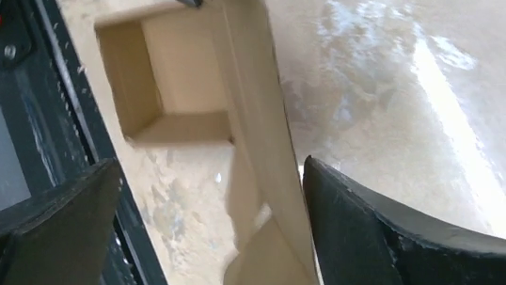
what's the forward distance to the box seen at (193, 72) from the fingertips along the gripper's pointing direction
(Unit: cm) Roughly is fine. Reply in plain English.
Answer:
Looks like 17 cm.
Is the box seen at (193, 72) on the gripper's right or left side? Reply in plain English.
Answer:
My answer: left.
